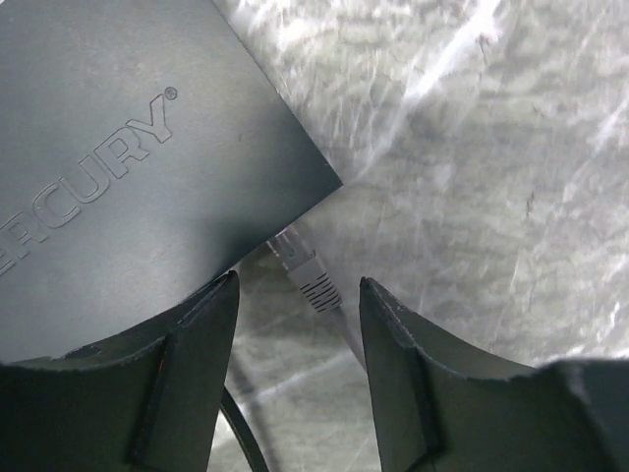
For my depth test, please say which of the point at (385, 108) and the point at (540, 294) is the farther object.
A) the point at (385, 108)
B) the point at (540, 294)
B
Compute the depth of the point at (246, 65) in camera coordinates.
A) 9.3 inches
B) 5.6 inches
B
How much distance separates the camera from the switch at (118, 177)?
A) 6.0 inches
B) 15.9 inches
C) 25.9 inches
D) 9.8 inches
A
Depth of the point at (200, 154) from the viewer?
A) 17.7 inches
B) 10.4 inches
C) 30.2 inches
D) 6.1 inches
D
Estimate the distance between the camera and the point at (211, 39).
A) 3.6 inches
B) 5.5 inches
B
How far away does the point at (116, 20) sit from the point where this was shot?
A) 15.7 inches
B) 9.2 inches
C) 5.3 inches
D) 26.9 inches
C
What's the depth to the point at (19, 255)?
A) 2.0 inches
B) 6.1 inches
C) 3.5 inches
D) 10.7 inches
B
